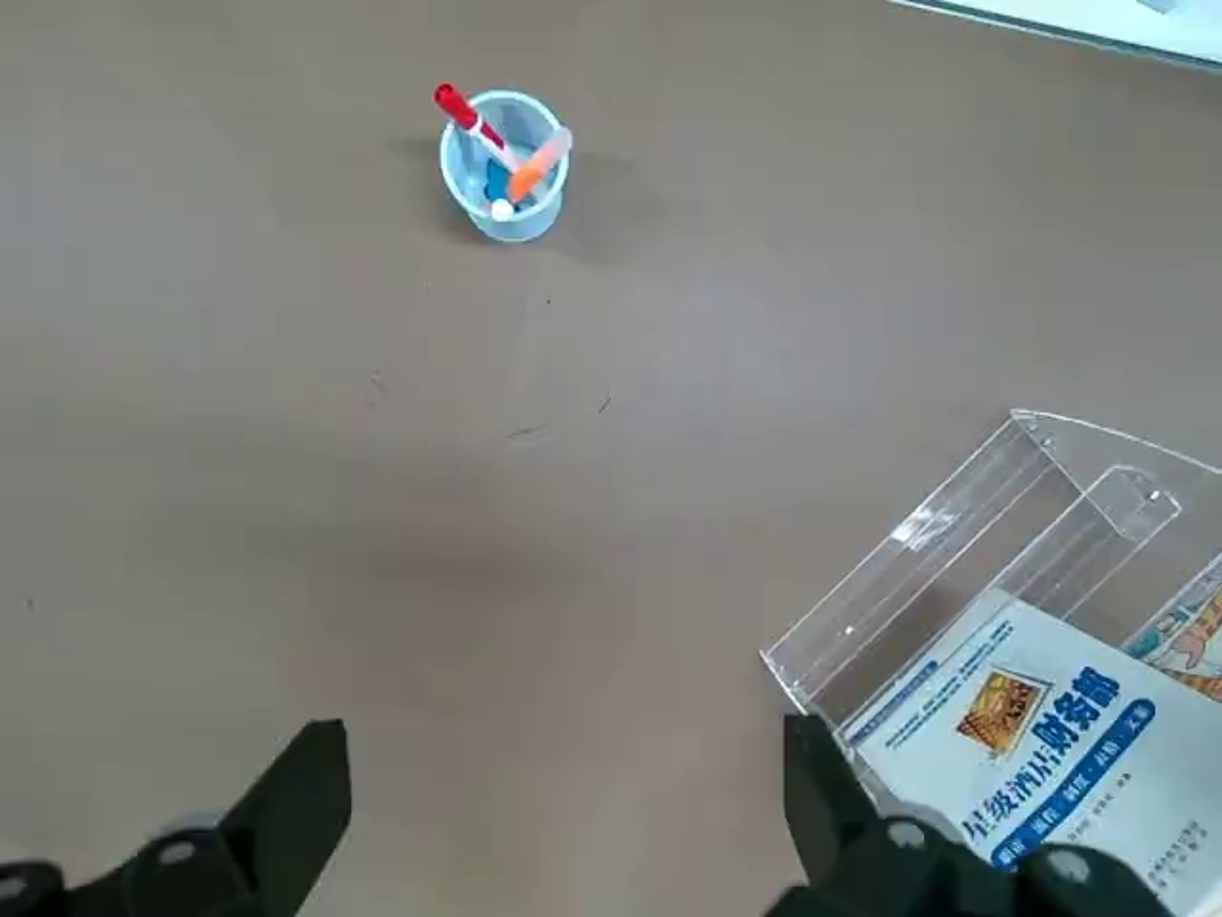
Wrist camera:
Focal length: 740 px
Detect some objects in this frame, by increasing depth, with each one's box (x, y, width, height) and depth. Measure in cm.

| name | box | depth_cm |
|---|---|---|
| red marker | [433, 84, 86, 88] | 48.5 |
| orange marker | [508, 126, 65, 78] | 53.1 |
| light blue cup | [439, 90, 130, 153] | 53.8 |
| clear plastic container | [762, 411, 460, 319] | 64.1 |

